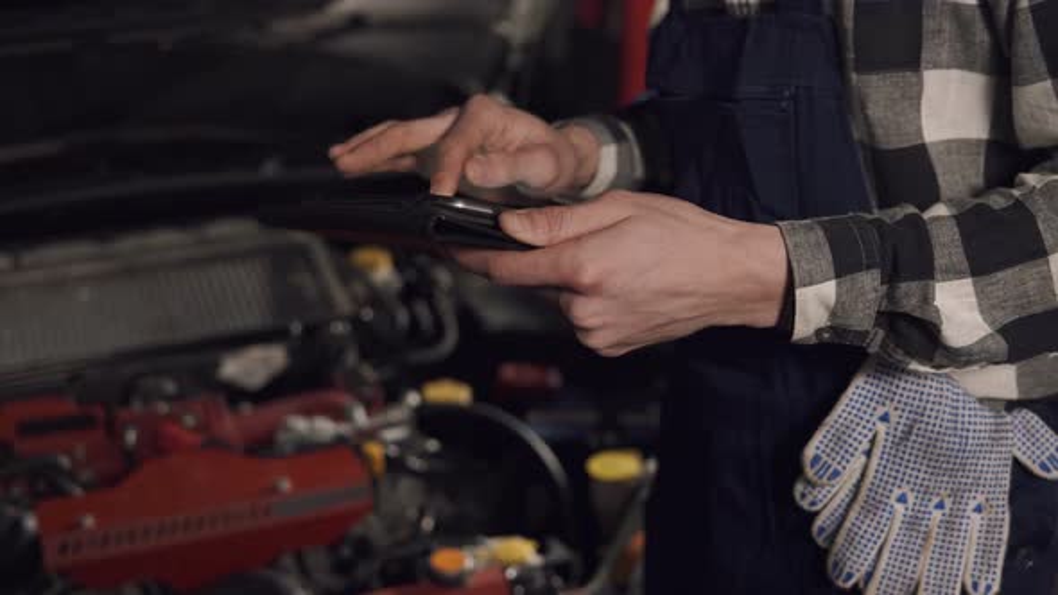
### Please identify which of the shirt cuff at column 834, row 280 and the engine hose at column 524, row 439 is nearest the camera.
shirt cuff

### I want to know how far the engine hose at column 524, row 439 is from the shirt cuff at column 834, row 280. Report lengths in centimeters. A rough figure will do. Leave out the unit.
47

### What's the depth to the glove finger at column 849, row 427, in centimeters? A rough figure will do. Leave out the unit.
100

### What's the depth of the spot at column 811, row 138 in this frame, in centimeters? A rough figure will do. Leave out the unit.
100

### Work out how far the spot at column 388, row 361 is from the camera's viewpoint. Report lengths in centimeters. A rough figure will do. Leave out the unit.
148

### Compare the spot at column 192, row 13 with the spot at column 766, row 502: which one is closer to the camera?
spot at column 766, row 502

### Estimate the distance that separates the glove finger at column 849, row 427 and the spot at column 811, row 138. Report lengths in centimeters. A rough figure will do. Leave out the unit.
17

